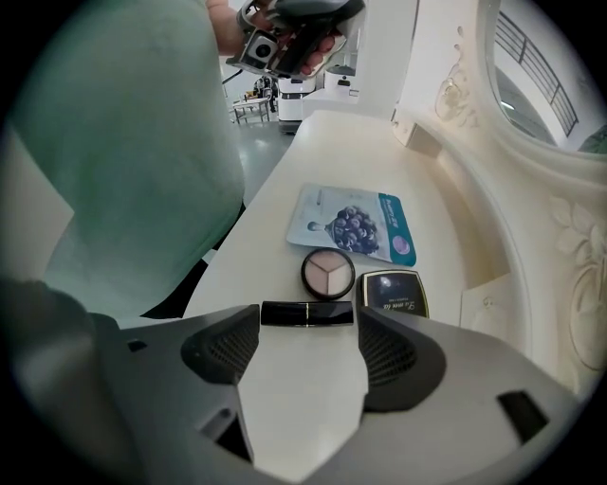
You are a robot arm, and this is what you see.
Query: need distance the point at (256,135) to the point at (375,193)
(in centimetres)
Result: ~288.9 centimetres
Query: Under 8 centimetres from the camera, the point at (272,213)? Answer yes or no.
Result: No
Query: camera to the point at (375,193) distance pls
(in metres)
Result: ~0.206 metres
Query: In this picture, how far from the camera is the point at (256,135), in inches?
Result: ~87.9 inches
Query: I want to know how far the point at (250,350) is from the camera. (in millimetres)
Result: ~75 millimetres
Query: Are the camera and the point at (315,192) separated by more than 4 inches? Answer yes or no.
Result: Yes
